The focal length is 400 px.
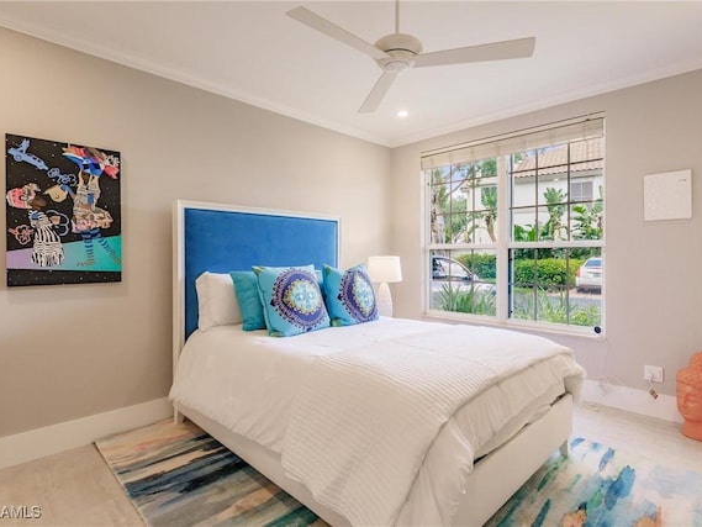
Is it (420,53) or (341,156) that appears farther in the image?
(341,156)

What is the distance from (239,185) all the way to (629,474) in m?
3.26

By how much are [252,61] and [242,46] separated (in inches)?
7.7

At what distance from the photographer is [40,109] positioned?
2.41 meters

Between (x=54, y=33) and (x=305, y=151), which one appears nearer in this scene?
(x=54, y=33)

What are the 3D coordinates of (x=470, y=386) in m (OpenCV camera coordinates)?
(0.48, 0.49, 1.58)

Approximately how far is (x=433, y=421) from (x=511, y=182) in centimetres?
309

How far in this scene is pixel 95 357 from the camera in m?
2.62

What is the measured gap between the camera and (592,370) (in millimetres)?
3284

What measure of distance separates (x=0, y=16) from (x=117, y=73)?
613 mm

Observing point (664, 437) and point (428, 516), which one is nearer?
point (428, 516)

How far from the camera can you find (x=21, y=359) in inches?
92.5

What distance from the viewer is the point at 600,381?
10.6 feet

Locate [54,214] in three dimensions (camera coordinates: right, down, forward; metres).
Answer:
(-1.81, -0.30, 2.42)

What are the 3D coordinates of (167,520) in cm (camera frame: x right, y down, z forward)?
(-83, 116, 180)

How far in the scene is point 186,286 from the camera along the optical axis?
9.36 ft

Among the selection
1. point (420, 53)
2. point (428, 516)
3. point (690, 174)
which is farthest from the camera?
point (690, 174)

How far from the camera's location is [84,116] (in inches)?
101

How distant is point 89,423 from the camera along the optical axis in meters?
2.59

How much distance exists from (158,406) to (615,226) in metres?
3.76

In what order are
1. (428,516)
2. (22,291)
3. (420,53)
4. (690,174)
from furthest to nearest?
(690,174)
(22,291)
(420,53)
(428,516)

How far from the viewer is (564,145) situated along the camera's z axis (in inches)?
138

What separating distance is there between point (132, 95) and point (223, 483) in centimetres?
257
